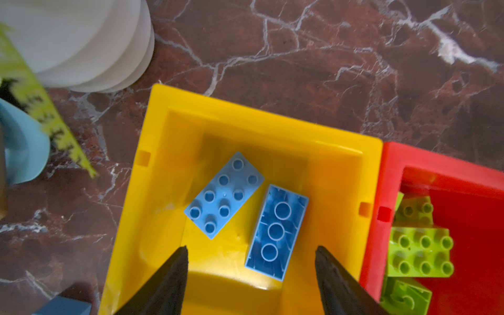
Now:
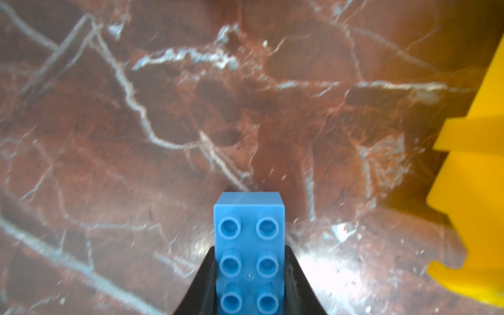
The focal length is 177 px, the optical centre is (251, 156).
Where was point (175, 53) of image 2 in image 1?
[8, 226]
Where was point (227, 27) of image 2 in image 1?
[40, 210]
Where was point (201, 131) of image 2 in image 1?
[26, 270]
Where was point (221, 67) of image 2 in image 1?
[37, 231]
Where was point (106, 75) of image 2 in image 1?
out of view
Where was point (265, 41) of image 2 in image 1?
[62, 215]
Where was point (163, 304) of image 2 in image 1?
out of view
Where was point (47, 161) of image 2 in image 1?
out of view
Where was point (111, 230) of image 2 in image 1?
out of view
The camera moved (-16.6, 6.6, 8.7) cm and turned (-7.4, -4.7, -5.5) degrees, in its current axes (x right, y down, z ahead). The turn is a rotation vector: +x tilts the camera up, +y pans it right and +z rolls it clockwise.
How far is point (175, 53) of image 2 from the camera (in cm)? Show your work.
In image 1: (8, 226)
Lens distortion: small, but non-square pixels can throw off triangulation
Depth: about 9.1 cm
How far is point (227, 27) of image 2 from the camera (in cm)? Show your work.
In image 1: (40, 210)
Lens distortion: small, but non-square pixels can throw off triangulation
Depth: about 8.9 cm
